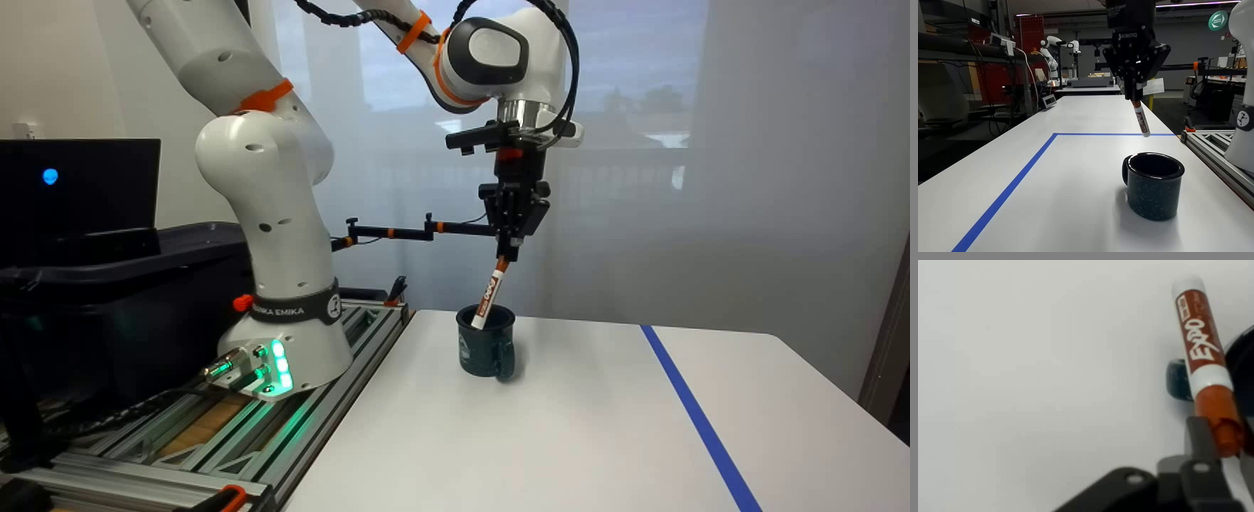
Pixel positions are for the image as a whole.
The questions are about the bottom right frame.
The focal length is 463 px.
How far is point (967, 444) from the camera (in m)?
0.402
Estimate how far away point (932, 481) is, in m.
0.410
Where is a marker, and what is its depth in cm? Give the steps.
Pixel: (1201, 335)
Edge pixels: (1187, 374), (1225, 364)
Span in pixels = sqrt((1225 - 1187)^2 + (374 - 364)^2) = 39 px
Actual span: about 1.7 cm
Distance = focal length * actual span / span in pixels = 463 * 1.7 / 39 = 20.2 cm
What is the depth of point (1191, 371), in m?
0.204
